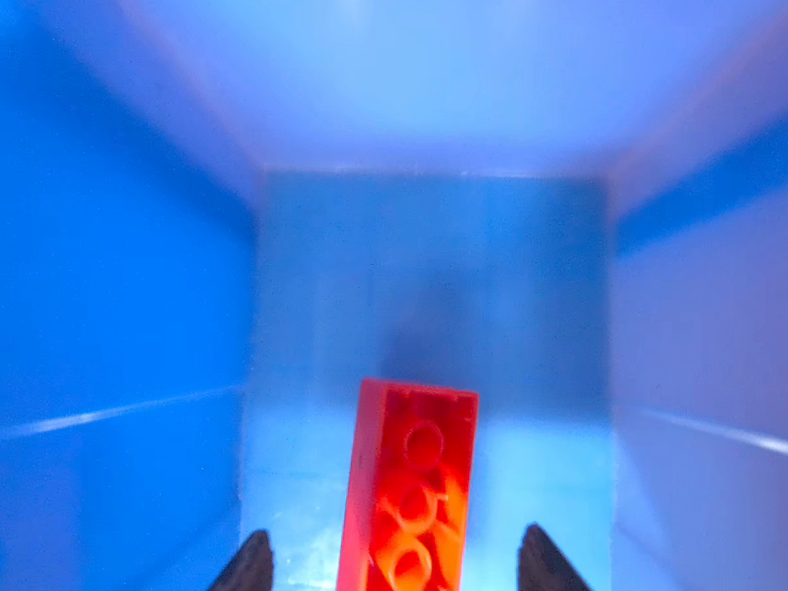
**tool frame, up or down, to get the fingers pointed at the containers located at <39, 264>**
It's up.

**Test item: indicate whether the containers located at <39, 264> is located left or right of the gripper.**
The containers located at <39, 264>? left.

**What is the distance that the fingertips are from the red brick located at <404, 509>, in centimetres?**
About 2.6 cm straight-line.

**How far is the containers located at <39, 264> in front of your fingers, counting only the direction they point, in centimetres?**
About 1.2 cm.

